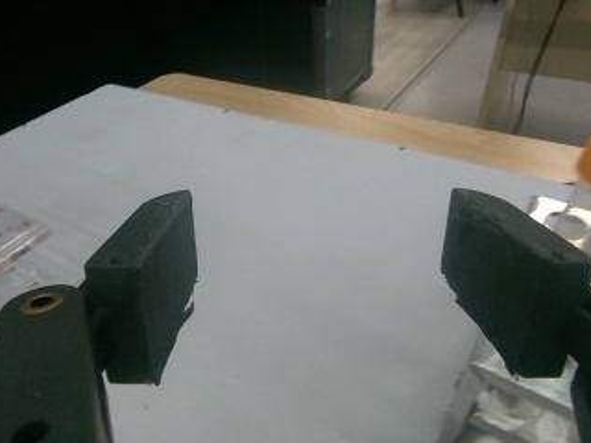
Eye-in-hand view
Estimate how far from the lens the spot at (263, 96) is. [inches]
20.3 in.

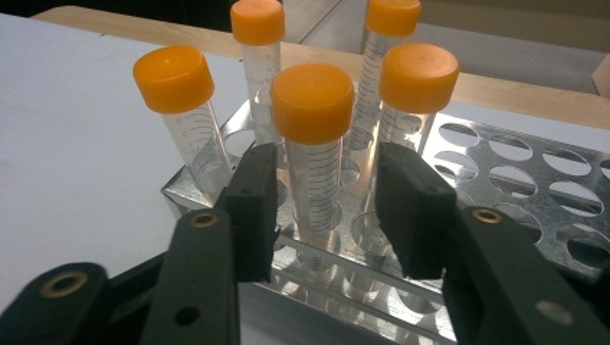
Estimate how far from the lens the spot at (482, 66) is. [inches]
68.2 in.

